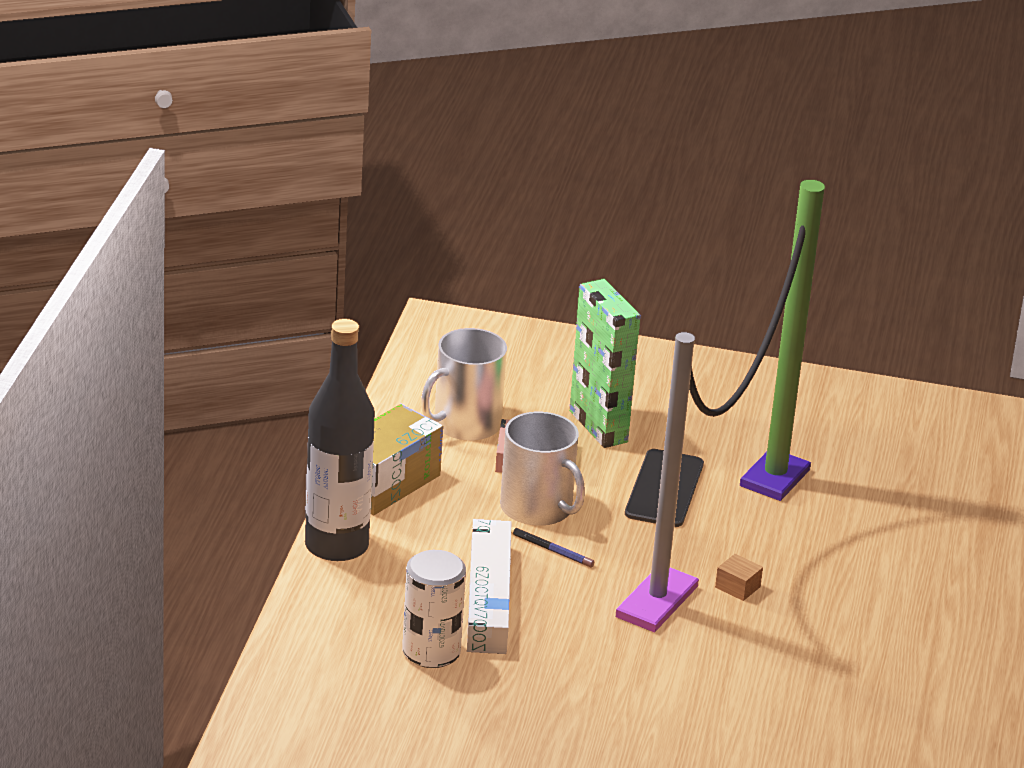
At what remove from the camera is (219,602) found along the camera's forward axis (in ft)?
16.81

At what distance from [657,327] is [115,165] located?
50.03 inches

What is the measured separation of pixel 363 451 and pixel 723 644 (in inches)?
18.43

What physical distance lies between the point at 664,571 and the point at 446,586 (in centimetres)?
29.3

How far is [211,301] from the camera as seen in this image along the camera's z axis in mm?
5392

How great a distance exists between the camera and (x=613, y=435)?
155.59 inches

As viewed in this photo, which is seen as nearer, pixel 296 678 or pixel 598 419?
pixel 296 678

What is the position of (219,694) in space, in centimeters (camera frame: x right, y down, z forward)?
(-45.3, 48.1, 492.5)

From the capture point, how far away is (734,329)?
5.93 meters

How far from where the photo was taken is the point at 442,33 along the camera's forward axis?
22.182 ft

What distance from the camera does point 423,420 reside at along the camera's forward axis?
3851mm

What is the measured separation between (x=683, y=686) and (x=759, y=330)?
7.938 feet

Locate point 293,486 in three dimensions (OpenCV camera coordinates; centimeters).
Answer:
(-37.2, 17.4, 541.0)

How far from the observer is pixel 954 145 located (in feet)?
21.62

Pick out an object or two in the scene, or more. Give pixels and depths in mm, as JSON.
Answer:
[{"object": "mug", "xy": [468, 384], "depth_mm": 3909}]

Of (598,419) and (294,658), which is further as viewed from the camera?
(598,419)

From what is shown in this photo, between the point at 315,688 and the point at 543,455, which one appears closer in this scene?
the point at 315,688

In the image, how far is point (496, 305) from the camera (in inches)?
234.10
